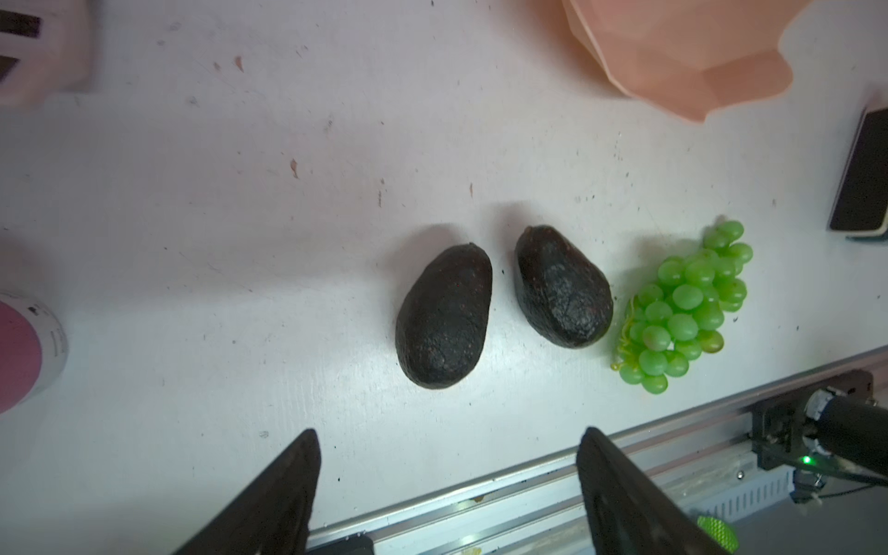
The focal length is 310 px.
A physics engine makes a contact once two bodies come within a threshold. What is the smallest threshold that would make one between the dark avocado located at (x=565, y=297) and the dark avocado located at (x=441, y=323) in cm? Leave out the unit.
2.5

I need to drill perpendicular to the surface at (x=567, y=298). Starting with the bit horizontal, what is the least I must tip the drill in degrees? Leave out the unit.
76

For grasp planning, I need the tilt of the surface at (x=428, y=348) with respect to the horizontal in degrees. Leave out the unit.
17

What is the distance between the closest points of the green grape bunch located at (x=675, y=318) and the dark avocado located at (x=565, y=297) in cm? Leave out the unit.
4.9

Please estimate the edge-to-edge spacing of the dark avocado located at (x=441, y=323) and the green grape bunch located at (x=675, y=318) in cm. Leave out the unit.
13.1

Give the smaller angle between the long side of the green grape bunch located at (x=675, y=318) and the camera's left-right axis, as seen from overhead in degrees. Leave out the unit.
41

